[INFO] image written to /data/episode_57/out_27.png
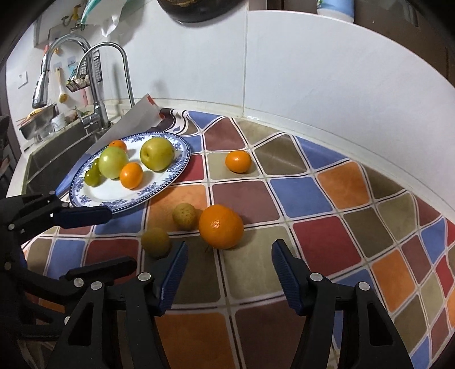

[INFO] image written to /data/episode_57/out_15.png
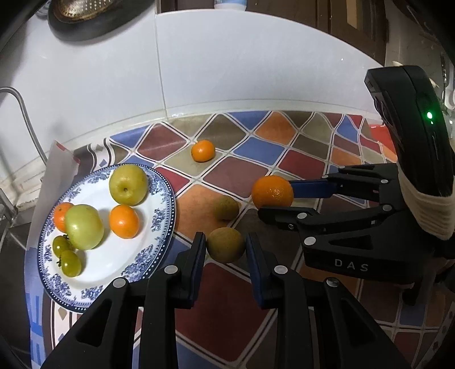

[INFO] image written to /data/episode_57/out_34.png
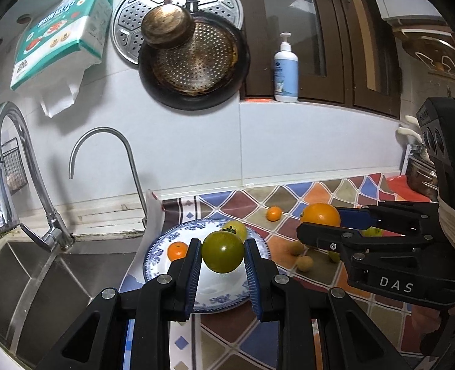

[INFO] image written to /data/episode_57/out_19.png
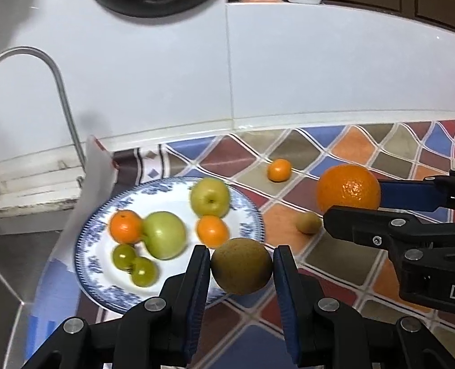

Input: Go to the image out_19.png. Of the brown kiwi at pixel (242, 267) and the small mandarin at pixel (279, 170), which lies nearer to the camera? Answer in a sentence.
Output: The nearer to the camera, of the brown kiwi at pixel (242, 267) and the small mandarin at pixel (279, 170), is the brown kiwi.
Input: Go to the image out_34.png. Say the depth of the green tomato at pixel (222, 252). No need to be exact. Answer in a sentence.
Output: The image puts the green tomato at pixel (222, 252) at a depth of 0.11 meters.
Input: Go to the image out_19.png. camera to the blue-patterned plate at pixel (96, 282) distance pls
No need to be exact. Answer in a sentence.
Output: The camera's distance to the blue-patterned plate at pixel (96, 282) comes out to 0.24 meters.
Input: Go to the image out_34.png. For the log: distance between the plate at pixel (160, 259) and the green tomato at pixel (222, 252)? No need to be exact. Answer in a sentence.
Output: The real-world distance between the plate at pixel (160, 259) and the green tomato at pixel (222, 252) is approximately 0.24 meters.
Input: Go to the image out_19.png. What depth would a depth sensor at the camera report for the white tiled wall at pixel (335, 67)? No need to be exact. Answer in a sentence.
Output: The camera depth at the white tiled wall at pixel (335, 67) is 0.40 meters.
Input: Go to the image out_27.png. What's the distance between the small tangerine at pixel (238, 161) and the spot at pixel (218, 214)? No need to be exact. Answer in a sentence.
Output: The small tangerine at pixel (238, 161) and the spot at pixel (218, 214) are 0.10 meters apart.
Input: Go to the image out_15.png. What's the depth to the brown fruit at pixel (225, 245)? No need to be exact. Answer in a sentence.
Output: The camera depth at the brown fruit at pixel (225, 245) is 0.11 meters.
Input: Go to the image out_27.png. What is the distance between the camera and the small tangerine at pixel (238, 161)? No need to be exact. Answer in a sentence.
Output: Along the camera's viewing axis, the small tangerine at pixel (238, 161) is 0.23 meters out.
